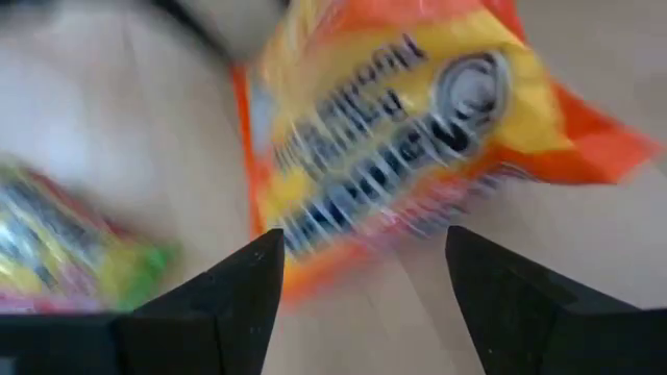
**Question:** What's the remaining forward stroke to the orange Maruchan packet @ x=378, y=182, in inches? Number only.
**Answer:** 0.3

